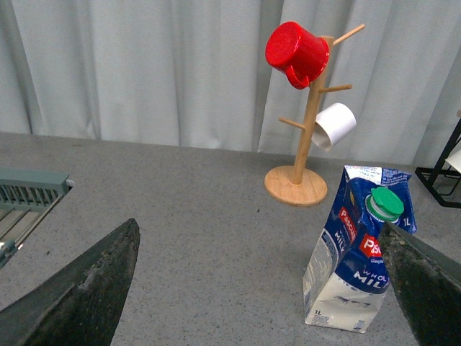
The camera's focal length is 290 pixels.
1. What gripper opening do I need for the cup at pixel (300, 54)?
Approximately 93 millimetres.
